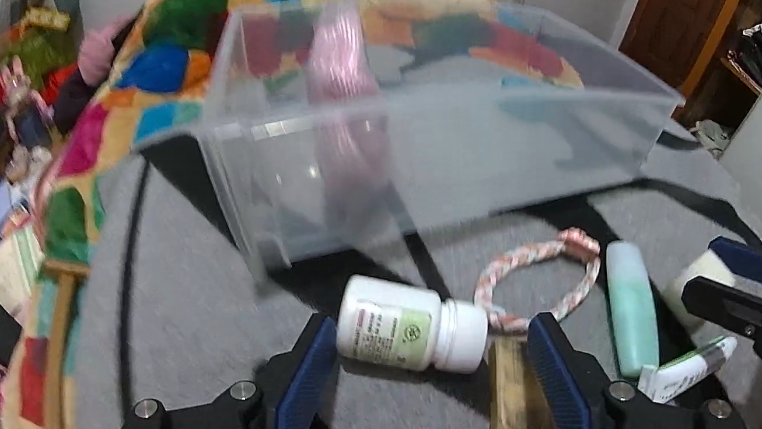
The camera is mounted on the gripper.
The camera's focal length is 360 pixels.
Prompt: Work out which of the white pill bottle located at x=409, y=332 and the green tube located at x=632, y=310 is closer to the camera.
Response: The white pill bottle is closer to the camera.

